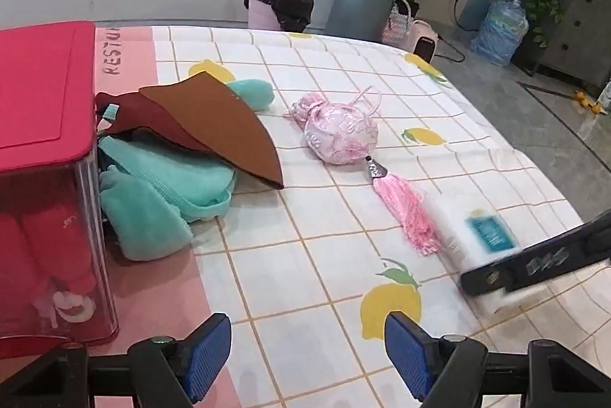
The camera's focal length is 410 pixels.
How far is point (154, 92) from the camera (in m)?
0.264
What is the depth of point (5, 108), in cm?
11.1
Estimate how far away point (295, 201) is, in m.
0.285
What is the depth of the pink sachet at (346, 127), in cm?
33.2
